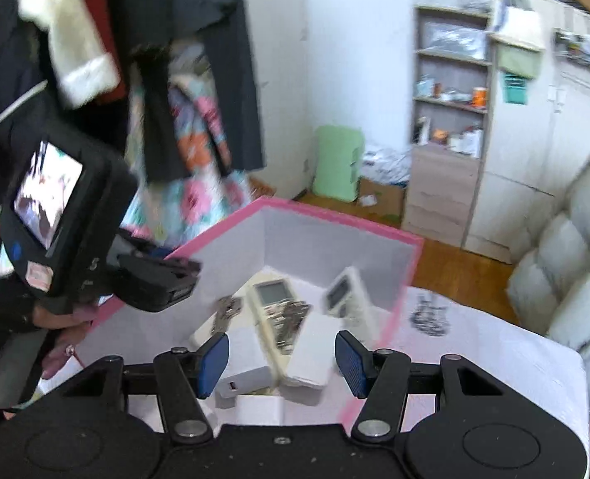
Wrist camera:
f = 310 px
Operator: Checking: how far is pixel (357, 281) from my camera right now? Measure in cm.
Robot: Pixel (357, 281) sits about 34.5cm away.
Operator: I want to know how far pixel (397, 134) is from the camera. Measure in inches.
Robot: 81.3in.
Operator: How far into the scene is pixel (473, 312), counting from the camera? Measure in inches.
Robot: It's about 14.2in away.
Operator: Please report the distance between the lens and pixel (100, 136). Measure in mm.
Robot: Roughly 603mm.
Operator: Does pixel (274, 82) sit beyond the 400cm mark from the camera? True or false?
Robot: False.
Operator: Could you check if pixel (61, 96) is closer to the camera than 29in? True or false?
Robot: True.
